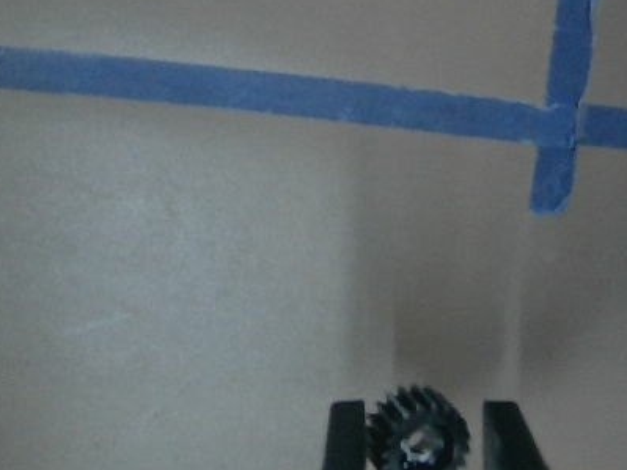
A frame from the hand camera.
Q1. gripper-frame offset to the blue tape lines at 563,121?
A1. right 35 mm; up 70 mm; forward 26 mm

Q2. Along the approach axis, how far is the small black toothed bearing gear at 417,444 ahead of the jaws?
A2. 7 mm

